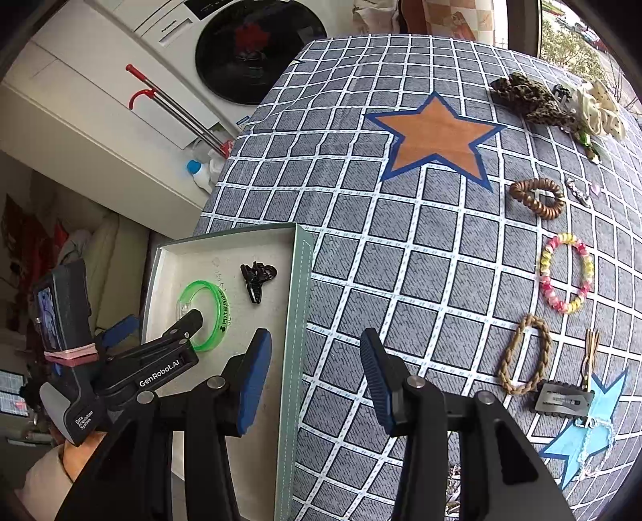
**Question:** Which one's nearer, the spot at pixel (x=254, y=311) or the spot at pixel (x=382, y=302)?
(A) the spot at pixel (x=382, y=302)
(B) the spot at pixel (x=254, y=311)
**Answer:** A

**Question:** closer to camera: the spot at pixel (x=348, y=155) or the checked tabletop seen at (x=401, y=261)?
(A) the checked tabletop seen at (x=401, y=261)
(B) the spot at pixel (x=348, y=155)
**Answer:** A

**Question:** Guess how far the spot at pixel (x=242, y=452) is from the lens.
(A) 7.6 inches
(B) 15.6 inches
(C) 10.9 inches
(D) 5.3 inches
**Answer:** A

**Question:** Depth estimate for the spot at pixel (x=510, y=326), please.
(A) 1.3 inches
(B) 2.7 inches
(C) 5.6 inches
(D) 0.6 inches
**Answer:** C

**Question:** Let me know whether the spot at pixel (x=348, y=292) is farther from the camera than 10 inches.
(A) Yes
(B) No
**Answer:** B

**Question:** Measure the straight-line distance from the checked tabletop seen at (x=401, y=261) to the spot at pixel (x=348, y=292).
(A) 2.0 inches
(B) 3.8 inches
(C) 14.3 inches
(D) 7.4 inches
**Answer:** A

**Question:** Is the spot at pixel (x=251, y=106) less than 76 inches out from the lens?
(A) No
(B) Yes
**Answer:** B

